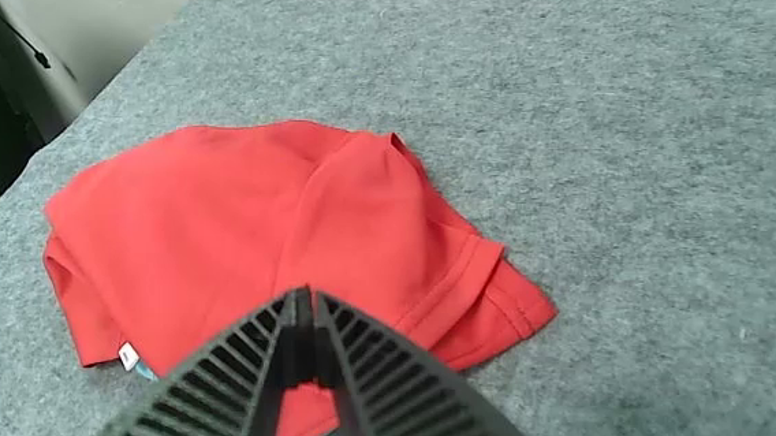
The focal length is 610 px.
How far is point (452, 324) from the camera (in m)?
0.243
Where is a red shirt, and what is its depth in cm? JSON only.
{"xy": [230, 226], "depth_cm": 28.0}
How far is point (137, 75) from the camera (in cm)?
48.9
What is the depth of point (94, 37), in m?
0.872
